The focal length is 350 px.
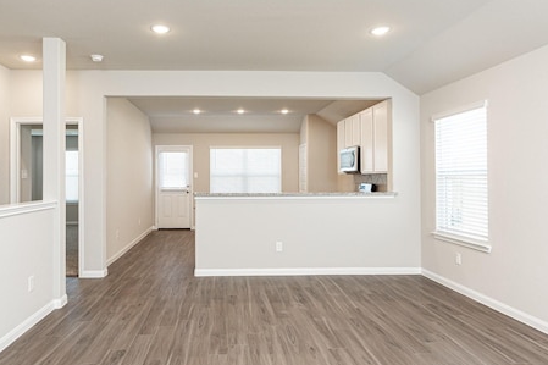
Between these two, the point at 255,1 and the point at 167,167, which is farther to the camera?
the point at 167,167

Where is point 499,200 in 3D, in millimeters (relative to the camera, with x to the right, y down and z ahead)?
(1981, 158, 3470)

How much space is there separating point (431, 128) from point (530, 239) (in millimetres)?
1662

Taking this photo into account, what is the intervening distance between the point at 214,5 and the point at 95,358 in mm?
2619

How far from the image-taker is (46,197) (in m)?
3.04

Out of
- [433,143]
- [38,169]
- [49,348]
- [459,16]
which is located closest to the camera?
[49,348]

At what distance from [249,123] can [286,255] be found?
4104 millimetres

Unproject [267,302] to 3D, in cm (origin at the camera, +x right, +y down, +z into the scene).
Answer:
(-8, 115, 345)

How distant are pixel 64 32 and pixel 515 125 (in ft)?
13.1

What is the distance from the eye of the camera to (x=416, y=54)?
3.83 meters

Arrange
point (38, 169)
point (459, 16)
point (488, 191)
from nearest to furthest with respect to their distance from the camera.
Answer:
point (459, 16) < point (488, 191) < point (38, 169)

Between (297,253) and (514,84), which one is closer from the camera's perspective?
(514,84)

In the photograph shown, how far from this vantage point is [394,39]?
3484 mm

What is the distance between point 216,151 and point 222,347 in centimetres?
611

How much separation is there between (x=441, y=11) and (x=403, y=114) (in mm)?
1793

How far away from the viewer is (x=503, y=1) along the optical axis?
272 centimetres

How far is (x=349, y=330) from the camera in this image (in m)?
2.90

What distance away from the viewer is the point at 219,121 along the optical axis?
24.8ft

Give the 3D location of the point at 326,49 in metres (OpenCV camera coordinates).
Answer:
(0.50, -1.34, 3.64)

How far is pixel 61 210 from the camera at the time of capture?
3.14 meters

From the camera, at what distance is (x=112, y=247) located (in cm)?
471

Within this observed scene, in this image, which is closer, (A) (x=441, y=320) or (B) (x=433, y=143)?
(A) (x=441, y=320)

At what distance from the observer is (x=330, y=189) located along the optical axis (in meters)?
7.31
